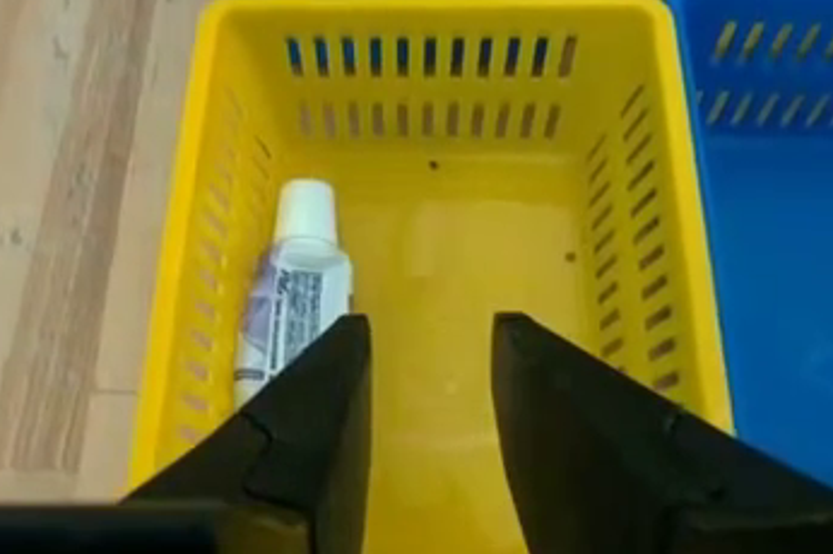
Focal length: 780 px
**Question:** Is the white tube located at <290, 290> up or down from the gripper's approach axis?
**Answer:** down

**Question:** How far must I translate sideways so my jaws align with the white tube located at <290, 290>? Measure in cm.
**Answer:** left by 2.6 centimeters

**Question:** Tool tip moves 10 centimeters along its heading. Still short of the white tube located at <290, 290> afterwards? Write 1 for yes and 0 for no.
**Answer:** 0

